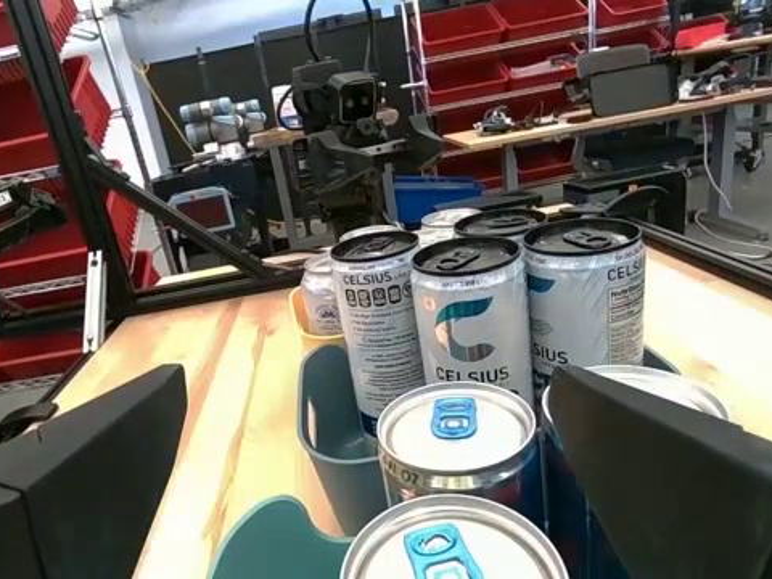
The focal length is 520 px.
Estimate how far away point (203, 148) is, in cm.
281.5
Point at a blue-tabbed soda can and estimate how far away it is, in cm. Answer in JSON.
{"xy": [455, 431], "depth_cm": 17.4}
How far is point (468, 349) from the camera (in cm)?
25.4
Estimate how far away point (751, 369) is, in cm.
38.8
